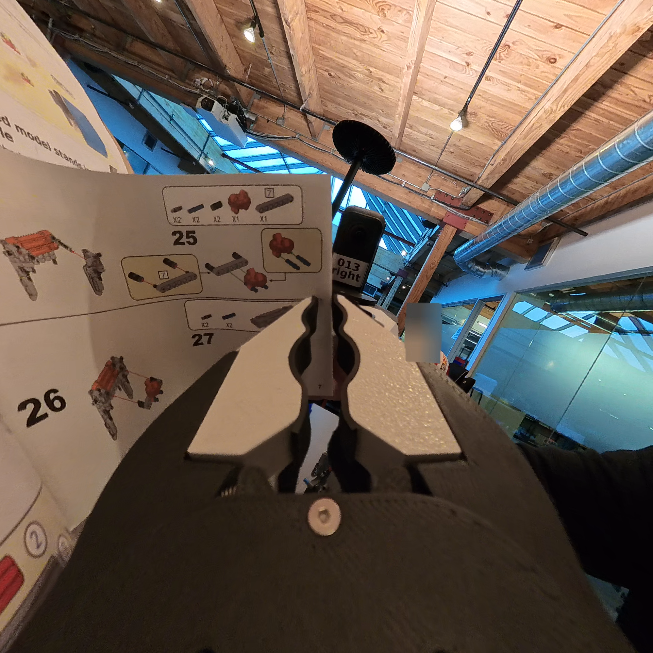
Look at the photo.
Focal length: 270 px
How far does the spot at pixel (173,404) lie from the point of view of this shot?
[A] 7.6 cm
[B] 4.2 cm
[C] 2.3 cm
[A]

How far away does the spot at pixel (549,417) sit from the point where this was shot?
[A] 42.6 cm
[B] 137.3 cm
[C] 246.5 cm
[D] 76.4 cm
[C]

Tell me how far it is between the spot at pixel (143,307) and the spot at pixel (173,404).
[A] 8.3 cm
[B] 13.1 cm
[A]

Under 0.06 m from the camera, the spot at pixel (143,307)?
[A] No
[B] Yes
[A]

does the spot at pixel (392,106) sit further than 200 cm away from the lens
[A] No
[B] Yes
[B]

